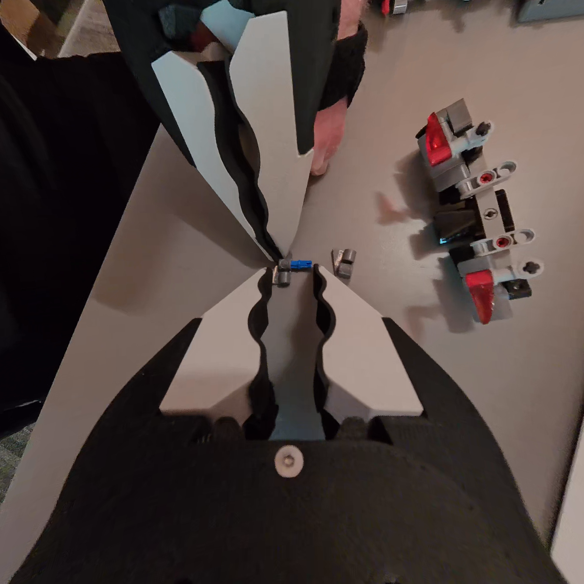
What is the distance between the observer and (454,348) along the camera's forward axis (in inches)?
5.44

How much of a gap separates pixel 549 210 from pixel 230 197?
177mm

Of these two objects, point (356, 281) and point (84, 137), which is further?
point (84, 137)

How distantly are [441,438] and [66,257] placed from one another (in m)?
0.277

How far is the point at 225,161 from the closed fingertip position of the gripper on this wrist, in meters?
0.067

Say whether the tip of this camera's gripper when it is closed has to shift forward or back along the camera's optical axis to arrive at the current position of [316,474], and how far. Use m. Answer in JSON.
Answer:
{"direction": "back", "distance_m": 0.105}

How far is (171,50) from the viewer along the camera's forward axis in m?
0.095

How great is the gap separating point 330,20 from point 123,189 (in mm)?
235

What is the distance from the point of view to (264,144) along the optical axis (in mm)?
103

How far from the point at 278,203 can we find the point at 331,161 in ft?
0.225

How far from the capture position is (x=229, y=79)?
0.302ft

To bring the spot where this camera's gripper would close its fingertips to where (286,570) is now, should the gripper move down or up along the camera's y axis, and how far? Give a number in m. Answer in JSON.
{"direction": "down", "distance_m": 0.057}

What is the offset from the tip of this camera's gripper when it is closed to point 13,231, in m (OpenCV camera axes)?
(-0.209, -0.030, 0.031)

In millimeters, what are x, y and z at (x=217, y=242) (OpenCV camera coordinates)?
(-51, -34, 169)

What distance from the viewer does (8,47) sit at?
325mm

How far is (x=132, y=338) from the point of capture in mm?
171

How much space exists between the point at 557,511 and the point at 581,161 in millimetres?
186

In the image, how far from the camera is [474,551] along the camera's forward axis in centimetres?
3.9

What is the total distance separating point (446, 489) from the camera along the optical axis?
0.150 ft

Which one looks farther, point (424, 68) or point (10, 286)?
point (10, 286)

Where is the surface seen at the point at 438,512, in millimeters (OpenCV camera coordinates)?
(26, 39, 43)

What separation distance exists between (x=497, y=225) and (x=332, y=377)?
0.396ft

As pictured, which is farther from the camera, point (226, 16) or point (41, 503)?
point (41, 503)

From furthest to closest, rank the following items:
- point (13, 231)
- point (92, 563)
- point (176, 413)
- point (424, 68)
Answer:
point (13, 231)
point (424, 68)
point (176, 413)
point (92, 563)

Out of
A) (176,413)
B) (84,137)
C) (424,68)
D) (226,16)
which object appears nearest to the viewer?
(176,413)

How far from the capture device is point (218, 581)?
3.6 centimetres

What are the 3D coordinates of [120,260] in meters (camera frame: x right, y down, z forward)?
(-0.125, -0.023, 0.179)
